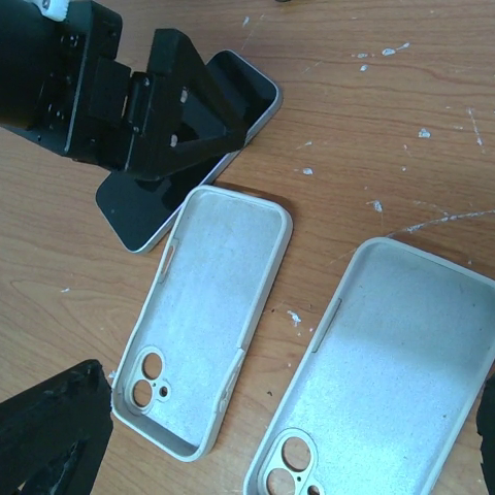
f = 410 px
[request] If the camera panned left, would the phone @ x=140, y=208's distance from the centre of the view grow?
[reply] no
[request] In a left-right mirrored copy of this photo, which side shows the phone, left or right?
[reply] right
